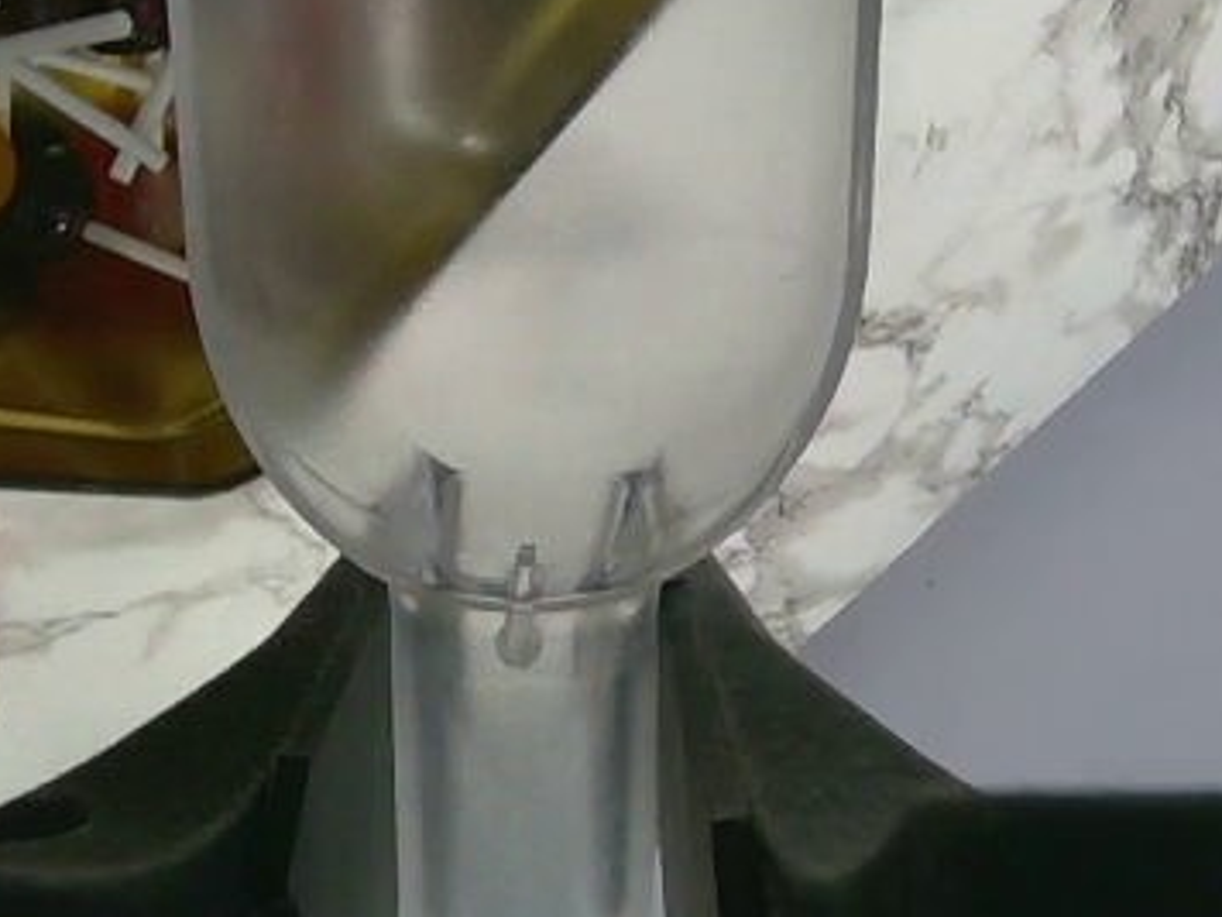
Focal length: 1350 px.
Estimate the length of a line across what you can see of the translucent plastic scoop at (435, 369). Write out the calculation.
Actual size ~ 5.5 cm
Endpoints: (217, 369), (835, 369)
Size in the image = 835 - 217 = 618 px
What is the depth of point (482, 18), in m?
0.107
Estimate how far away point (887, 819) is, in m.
0.071
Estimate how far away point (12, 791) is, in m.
0.310
